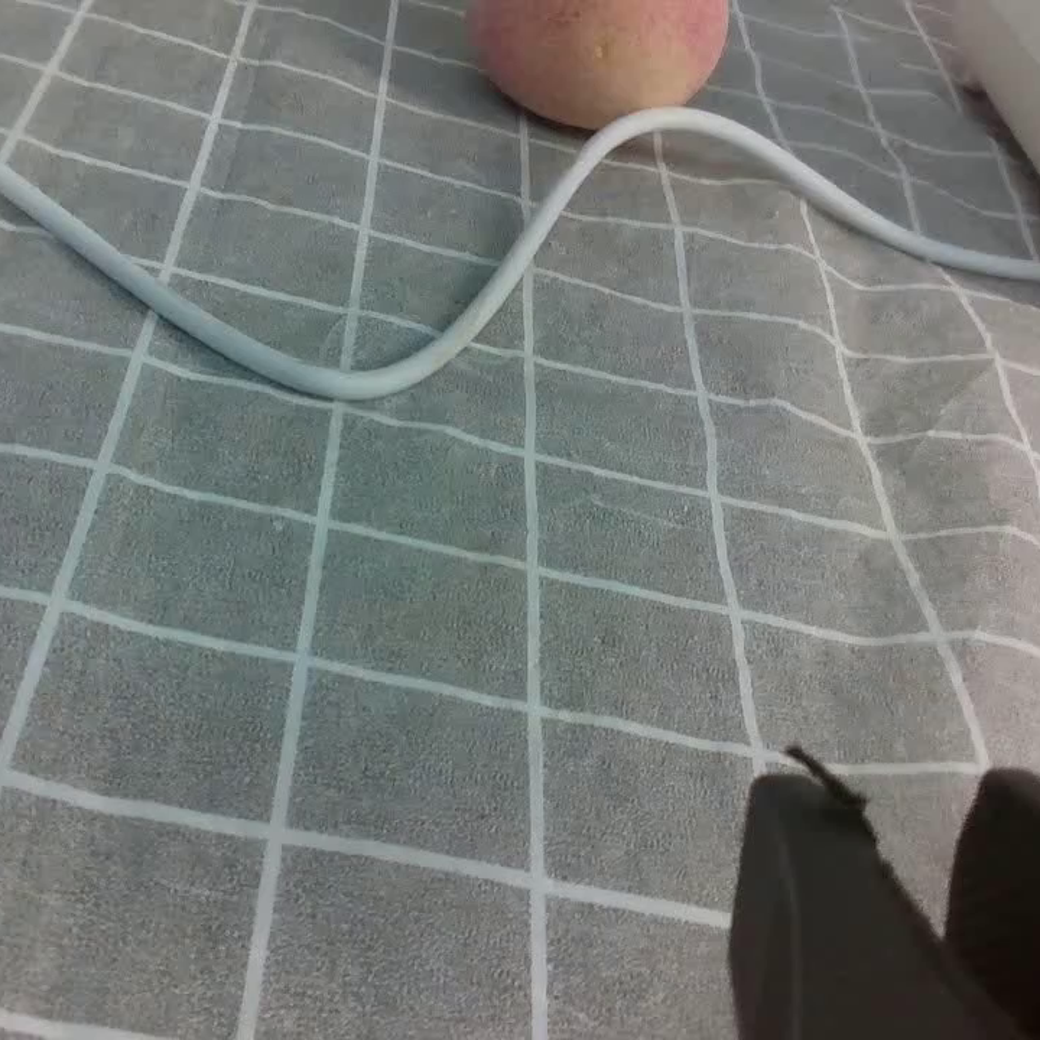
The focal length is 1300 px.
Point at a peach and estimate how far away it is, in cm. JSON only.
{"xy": [595, 49], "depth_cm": 38.4}
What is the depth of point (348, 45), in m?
0.426
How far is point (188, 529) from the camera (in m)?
0.259
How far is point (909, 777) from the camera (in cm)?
27.6
